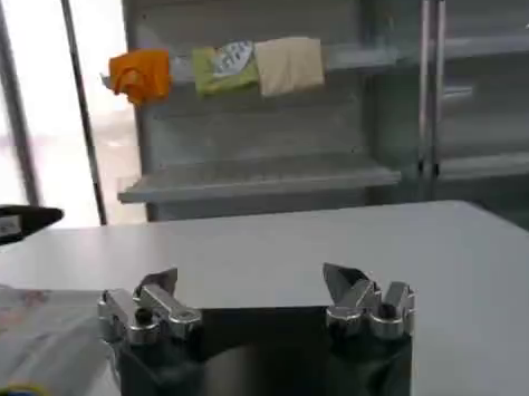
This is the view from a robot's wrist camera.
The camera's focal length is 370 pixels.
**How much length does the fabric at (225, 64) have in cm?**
About 18.9 cm.

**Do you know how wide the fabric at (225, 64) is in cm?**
About 13.0 cm.

